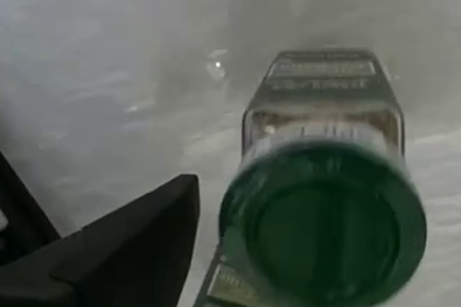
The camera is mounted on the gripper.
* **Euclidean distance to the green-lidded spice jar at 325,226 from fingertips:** 1.8 cm
